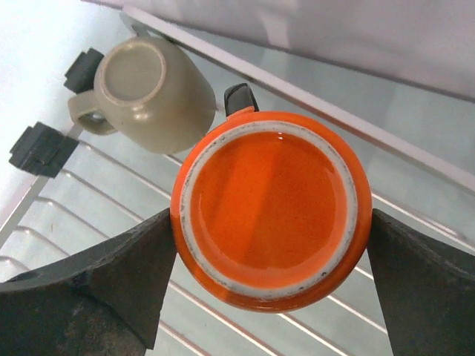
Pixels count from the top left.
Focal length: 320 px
> If the cream mug at (148, 101) must end up exactly halfway across the photo, which way does it travel, right or left?
Right
> Would panning the wrist camera slightly right bring the cream mug at (148, 101) nearer the image centre?
No
